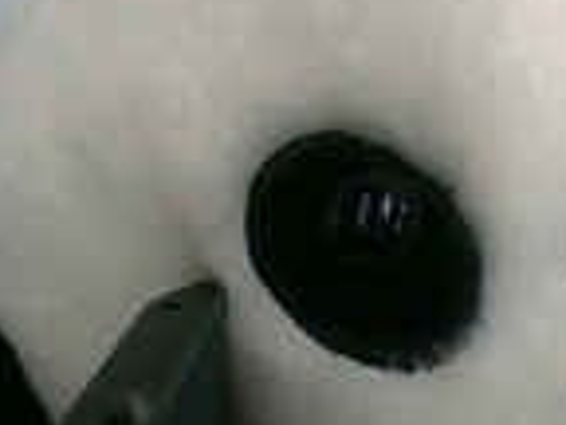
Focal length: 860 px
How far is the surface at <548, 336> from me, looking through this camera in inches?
3.3 inches
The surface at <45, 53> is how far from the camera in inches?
3.9 inches
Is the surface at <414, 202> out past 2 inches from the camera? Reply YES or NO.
YES
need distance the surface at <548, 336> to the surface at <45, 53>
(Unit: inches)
2.4 inches
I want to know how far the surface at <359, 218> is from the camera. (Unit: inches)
3.5 inches
